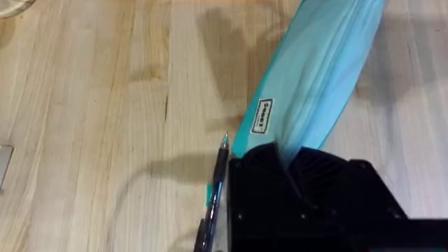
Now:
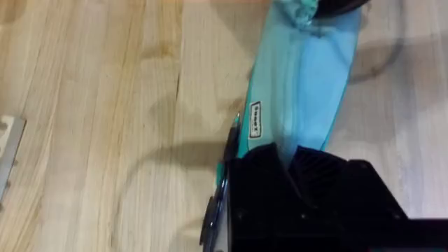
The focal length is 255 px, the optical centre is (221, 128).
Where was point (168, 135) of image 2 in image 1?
[157, 158]
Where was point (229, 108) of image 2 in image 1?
[218, 128]
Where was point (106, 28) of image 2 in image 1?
[94, 53]
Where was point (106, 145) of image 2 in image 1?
[95, 169]
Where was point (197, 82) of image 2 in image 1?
[185, 104]
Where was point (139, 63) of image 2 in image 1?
[127, 86]
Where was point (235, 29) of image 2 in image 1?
[221, 50]
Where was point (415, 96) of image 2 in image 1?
[397, 110]
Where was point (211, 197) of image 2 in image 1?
[202, 219]
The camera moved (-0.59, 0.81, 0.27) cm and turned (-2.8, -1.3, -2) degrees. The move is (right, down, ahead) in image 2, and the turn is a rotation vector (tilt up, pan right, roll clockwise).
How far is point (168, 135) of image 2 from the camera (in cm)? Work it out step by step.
Match in image 1: (157, 158)
Lens distortion: small
With the camera's turn undone = (157, 158) rotated by (2.8, 1.3, 2) degrees = (163, 143)
Shift in y = 143 − 135 = 8 px, too small to triangulate
Estimated depth ≈ 27.4 cm
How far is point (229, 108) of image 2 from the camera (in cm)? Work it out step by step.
Match in image 1: (218, 128)
Lens distortion: small
With the camera's turn undone = (218, 128) rotated by (2.8, 1.3, 2) degrees = (224, 116)
Shift in y = 116 − 108 = 8 px, too small to triangulate
Estimated depth ≈ 27.4 cm
